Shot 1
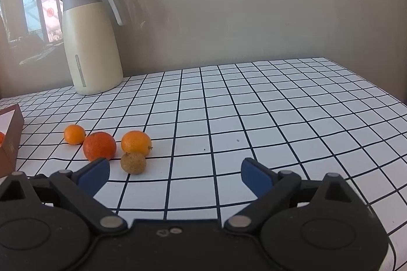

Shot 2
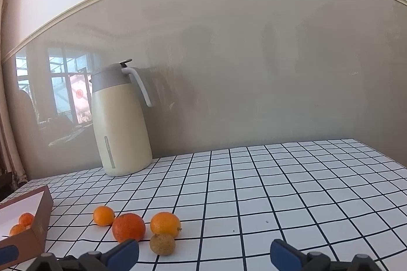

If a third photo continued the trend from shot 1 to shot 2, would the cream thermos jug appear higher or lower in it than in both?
lower

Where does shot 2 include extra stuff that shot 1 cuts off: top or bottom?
top

